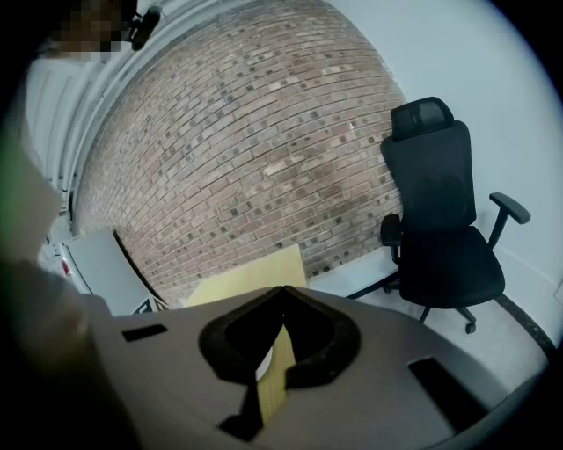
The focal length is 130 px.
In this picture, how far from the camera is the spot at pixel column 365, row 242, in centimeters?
78.5 centimeters.
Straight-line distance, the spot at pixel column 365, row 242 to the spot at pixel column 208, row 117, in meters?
1.221 meters.
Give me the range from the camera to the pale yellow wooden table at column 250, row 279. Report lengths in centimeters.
47.9 centimeters.
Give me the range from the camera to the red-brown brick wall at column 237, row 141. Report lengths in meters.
0.622 meters.
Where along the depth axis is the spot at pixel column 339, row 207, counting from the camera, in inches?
28.4 inches.
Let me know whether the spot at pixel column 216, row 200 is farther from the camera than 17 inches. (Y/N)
Y.
